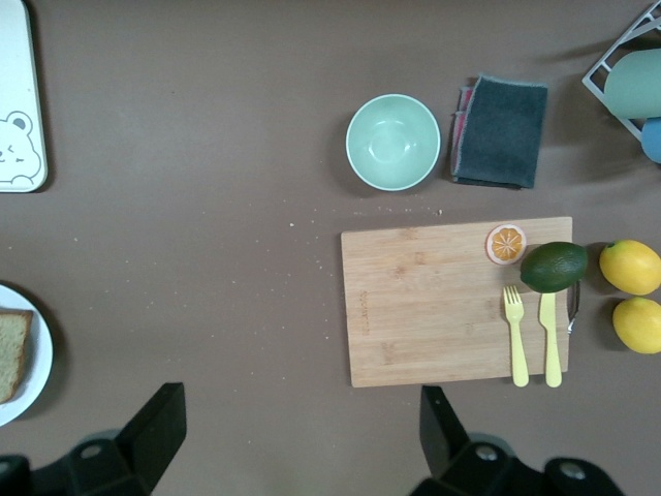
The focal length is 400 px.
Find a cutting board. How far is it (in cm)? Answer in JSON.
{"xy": [454, 299], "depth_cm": 58.0}
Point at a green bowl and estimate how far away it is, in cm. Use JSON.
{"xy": [394, 142], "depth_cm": 54.7}
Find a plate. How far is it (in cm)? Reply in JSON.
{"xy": [36, 362], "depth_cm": 59.2}
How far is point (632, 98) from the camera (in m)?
0.477
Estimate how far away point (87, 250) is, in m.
0.590
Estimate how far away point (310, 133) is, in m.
0.559
